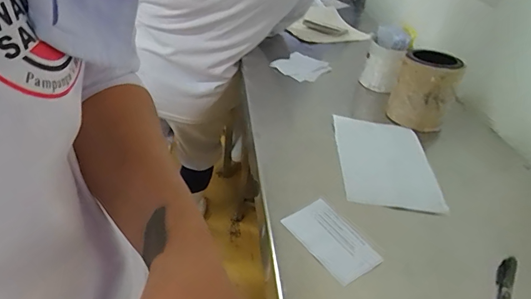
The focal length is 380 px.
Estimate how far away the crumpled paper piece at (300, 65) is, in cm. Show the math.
Edge pixels: (269, 64), (331, 69)
Physical span ~ 14.1 cm
Apparent span = sqrt((331 - 269)**2 + (69 - 64)**2) = 62 px
Depth = focal length * physical span / apparent span = 380 * 14.1 / 62 = 86.4 cm
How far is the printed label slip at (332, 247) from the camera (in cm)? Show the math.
Edge pixels: (301, 209), (364, 274)
Physical span ~ 11.0 cm
Apparent span = sqrt((364 - 301)**2 + (274 - 209)**2) = 91 px
Depth = focal length * physical span / apparent span = 380 * 11.0 / 91 = 45.9 cm
